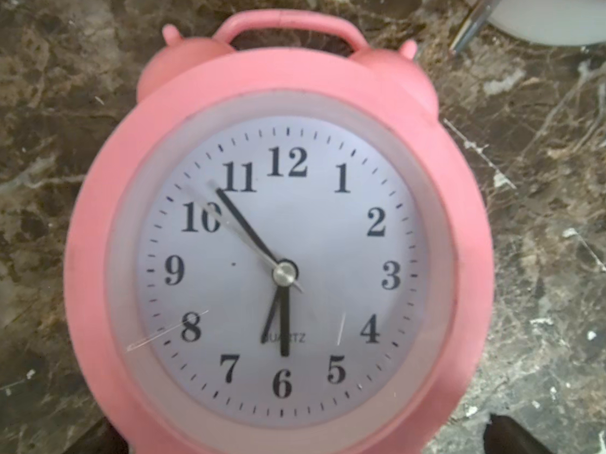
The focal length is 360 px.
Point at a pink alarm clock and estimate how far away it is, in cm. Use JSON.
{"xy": [279, 262], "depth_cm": 9.9}
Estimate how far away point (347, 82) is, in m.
0.087
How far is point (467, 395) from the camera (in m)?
0.132
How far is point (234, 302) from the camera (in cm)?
9.9
